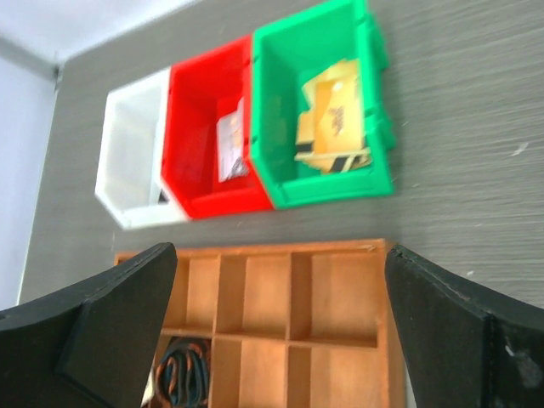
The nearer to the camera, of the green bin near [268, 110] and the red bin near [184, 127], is the green bin.
